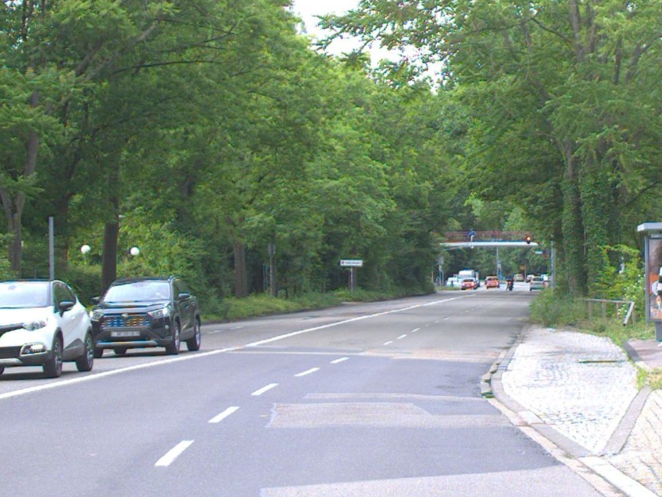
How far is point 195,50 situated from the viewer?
239 ft

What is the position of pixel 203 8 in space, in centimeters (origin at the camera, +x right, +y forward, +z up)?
(-358, 6621, 668)

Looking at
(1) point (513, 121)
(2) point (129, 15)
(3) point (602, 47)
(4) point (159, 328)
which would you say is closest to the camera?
(4) point (159, 328)

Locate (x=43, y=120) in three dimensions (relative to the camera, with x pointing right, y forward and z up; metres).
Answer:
(-7.60, 62.43, 3.34)

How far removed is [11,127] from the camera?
6574 cm

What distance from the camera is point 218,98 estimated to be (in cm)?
6691

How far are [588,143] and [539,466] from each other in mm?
50495

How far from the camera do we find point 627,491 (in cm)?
1765

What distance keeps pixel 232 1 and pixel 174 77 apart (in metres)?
11.2

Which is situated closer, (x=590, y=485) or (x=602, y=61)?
(x=590, y=485)

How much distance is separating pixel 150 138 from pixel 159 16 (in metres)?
8.74

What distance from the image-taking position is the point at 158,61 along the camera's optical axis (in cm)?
7055

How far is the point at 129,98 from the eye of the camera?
229 ft

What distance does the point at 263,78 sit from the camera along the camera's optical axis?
252 feet

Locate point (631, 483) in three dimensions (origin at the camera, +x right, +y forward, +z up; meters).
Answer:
(2.35, 18.23, -1.82)

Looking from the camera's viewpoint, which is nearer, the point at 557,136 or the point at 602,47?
the point at 602,47

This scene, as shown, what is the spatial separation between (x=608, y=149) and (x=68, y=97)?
1564 cm

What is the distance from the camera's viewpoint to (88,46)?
65314mm

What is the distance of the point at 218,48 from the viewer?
238 ft

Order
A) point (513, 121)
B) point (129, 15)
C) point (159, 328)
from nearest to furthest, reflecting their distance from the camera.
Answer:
point (159, 328) < point (129, 15) < point (513, 121)

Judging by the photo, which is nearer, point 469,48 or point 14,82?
point 14,82

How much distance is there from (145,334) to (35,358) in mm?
11646

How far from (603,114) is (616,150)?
1.12 metres
